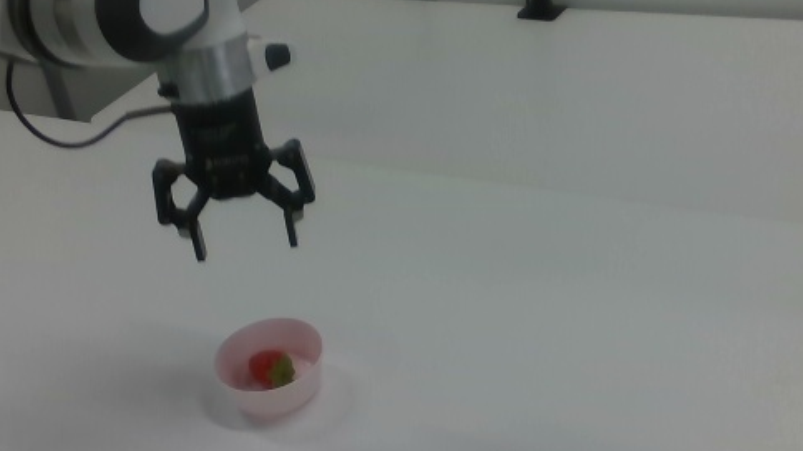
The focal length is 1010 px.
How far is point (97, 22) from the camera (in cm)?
77.1
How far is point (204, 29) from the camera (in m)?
0.86
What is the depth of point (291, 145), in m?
0.95
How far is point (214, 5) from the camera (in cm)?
86.6
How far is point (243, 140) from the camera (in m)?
0.92
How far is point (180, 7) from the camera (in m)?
0.81
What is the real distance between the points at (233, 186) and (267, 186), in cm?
3.4
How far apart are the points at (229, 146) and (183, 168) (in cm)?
6.5
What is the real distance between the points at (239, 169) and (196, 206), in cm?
5.8
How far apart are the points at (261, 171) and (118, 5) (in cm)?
23.4
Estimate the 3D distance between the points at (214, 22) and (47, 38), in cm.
14.0
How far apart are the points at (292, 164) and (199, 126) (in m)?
0.10
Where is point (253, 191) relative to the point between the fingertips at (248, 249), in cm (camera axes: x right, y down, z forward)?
1.0, -5.6, -3.6
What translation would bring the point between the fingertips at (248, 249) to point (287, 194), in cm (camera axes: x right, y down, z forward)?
4.1, -5.4, -1.6
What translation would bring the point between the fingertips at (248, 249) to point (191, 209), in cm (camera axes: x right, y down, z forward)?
-4.9, -3.9, -3.3
